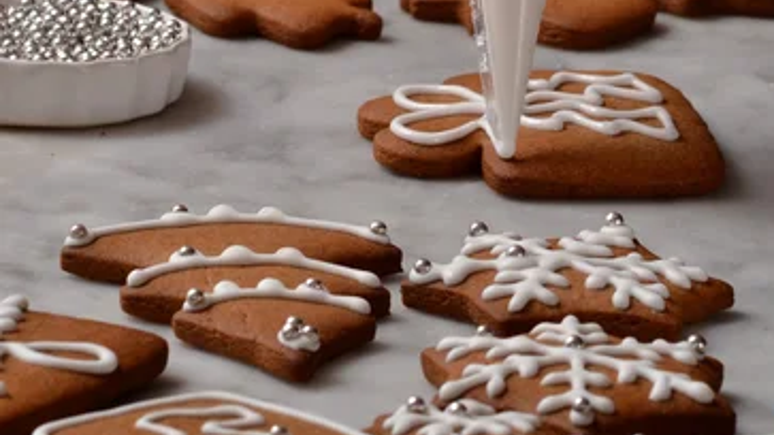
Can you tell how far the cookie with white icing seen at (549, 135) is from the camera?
Roughly 33.7in.
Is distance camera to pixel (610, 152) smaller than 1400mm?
Yes.
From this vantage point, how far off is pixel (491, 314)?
Roughly 30.0in.
